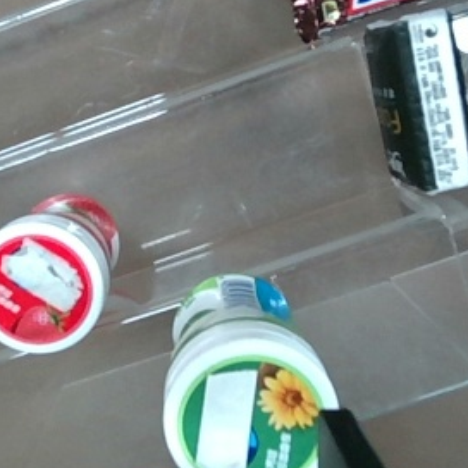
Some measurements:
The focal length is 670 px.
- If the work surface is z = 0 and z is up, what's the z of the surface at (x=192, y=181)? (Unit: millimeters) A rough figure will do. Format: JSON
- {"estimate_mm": 21}
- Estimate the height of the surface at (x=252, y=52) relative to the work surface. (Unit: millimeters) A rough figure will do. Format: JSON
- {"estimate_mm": 0}
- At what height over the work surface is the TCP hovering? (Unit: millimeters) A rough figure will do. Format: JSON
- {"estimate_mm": 280}
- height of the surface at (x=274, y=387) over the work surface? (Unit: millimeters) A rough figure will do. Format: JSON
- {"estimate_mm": 234}
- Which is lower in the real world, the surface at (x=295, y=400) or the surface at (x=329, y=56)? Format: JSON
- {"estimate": "surface at (x=329, y=56)"}
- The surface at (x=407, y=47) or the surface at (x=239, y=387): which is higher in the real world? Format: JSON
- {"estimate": "surface at (x=239, y=387)"}
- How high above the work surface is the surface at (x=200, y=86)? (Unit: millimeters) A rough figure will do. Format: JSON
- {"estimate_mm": 0}
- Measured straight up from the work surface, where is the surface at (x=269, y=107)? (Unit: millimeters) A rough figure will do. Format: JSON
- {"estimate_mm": 21}
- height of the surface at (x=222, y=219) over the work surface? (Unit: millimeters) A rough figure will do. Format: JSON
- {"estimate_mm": 19}
